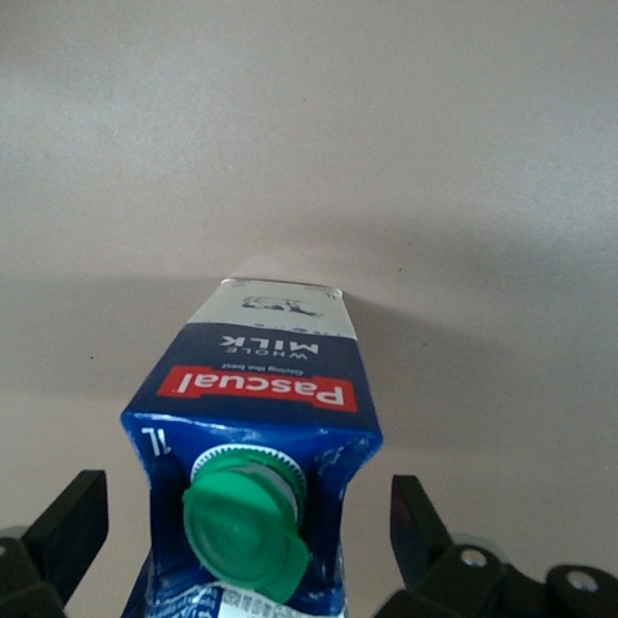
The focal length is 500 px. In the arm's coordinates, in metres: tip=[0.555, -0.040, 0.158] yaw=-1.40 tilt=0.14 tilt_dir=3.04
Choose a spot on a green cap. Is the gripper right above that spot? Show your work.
Green cap: pixel (243, 498)
Going straight down, the gripper lands at: (249, 503)
Error right in the picture ≈ 0.004 m
Error up in the picture ≈ 0.027 m
Picture right, in the arm's axes = (cos(yaw), sin(yaw)) = (cos(-1.40), sin(-1.40)) = (0.170, -0.985)
Picture up, in the arm's axes = (-sin(yaw), cos(yaw)) = (0.985, 0.170)
Move = error right × picture right + error up × picture up = 0.004 × (0.170, -0.985) + 0.027 × (0.985, 0.170) = (0.027, 0.001) m
Target = tip + move = (0.555, -0.040) + (0.027, 0.001) = (0.582, -0.039) m
Distance to move = √(0.027² + 0.001²) = 0.027 m
Lined up (within 0.02 m)? 0.027 ≥ 0.02, so no
